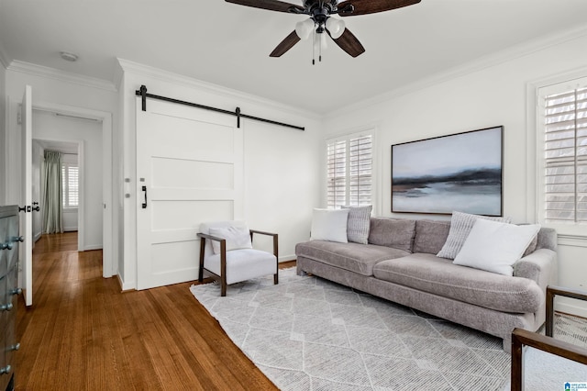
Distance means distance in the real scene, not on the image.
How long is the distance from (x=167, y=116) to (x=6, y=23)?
145cm

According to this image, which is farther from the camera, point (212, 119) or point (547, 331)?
point (212, 119)

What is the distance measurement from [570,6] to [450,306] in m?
2.52

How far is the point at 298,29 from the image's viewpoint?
6.31ft

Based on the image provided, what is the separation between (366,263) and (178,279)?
227cm

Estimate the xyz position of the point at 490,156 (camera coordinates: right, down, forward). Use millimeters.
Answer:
(2081, -412, 2936)

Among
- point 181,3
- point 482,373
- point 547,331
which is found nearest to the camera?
point 547,331

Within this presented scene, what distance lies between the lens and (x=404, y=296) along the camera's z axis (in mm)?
2461

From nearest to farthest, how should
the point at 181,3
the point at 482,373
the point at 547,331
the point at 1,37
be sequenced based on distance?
the point at 547,331 → the point at 482,373 → the point at 181,3 → the point at 1,37

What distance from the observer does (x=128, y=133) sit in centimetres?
317

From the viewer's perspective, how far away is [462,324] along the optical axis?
2113 mm

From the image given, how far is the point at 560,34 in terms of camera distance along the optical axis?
8.16 ft

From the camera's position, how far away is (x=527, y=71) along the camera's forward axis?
8.89 ft

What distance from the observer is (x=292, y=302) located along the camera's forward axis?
2.79 meters

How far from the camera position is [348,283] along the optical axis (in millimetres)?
2982

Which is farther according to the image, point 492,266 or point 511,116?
point 511,116

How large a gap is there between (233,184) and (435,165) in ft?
8.68

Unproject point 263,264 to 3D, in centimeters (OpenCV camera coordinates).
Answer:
(-34, 80, 319)

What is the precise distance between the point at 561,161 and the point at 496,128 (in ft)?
2.04

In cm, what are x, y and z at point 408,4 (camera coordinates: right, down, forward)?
(70, -117, 170)

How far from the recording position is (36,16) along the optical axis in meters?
2.32

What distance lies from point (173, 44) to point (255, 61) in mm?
832
